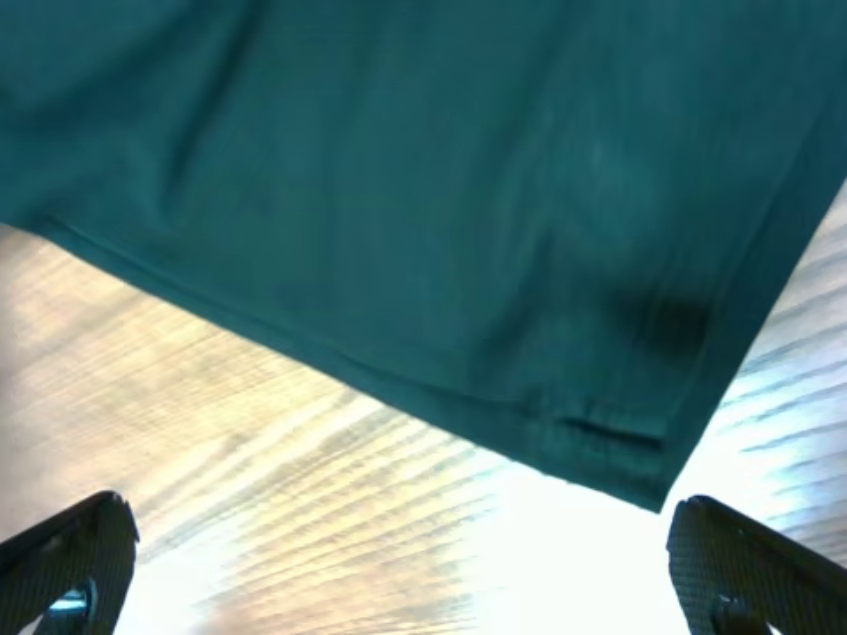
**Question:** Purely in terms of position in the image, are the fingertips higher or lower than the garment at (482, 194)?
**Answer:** lower

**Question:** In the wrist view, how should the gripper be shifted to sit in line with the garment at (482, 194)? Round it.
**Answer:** right 3 cm, up 2 cm

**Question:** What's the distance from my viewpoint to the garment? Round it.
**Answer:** 21 cm

